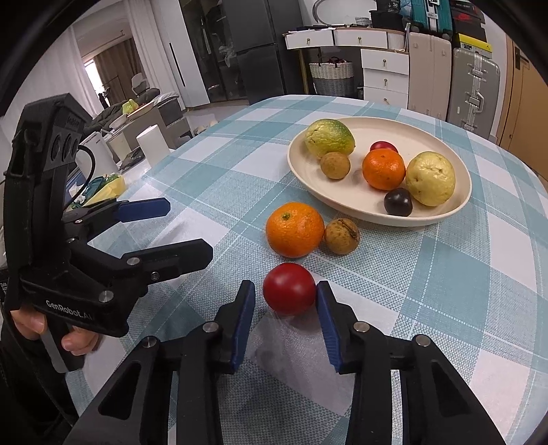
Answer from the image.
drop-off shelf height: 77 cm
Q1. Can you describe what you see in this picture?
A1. A black gripper is poised around a shiny red ball-shaped item on a checked tablecloth, with a bowl of fruit behind it and suitcases and drawers in the background.

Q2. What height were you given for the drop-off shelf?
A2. The drop-off shelf height is 77 cm.

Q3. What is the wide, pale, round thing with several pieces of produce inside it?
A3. It's a shallow bowl.

Q4. What is the depth value of the red tomato at [290, 288]? In millimeters, please.
A4. 114 millimetres

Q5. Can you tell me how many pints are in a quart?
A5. Two pints.

Q6. Tell me the distance from the camera to the small brown round fruit at [335, 166]. In millimeters, please.
A6. 193 millimetres

